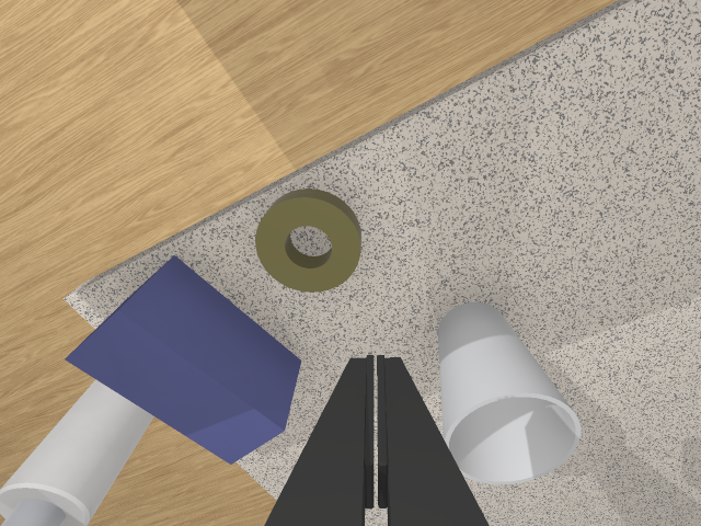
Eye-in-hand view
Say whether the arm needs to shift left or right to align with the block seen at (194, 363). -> left
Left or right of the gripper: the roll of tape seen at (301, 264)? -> left
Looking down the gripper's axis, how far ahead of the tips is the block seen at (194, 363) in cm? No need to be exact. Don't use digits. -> ten centimetres
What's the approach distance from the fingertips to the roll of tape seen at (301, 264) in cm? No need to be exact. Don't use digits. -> fifteen centimetres
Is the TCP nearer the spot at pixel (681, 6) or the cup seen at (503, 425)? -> the cup seen at (503, 425)
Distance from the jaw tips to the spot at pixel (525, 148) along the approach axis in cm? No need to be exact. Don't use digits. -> seventeen centimetres
